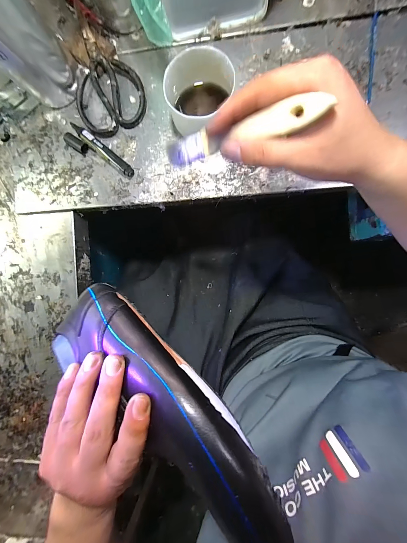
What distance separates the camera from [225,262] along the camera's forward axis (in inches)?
22.63

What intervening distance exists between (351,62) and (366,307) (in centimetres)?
100.7

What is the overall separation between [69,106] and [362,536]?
0.59 meters

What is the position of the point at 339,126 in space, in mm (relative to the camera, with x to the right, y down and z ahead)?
(93, -99, 154)

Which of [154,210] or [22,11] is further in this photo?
[154,210]

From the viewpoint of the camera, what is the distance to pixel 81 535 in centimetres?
21.0

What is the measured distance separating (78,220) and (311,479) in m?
0.46

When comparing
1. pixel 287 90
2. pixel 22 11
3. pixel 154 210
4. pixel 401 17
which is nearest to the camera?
pixel 287 90

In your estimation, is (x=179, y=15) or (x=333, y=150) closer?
(x=333, y=150)

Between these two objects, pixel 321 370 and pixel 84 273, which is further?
pixel 84 273

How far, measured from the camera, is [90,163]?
1.186 ft

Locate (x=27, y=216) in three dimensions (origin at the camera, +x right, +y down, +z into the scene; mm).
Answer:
(-295, -92, 377)

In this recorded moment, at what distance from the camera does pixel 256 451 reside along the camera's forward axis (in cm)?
27.3

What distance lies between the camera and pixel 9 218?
38.3 centimetres

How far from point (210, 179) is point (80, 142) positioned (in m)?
0.21

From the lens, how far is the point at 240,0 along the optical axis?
31.7cm

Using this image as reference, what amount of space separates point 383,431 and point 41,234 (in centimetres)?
51.2

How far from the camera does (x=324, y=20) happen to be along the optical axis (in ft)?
1.09

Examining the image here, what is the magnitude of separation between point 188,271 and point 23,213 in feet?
1.12

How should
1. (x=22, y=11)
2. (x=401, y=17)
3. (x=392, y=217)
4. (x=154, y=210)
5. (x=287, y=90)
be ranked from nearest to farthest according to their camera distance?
(x=287, y=90) → (x=392, y=217) → (x=22, y=11) → (x=401, y=17) → (x=154, y=210)

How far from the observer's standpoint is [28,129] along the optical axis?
372 mm

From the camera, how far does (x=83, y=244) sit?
39.4 centimetres

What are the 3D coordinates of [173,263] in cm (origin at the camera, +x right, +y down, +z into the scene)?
(-8.4, -2.4, 63.3)
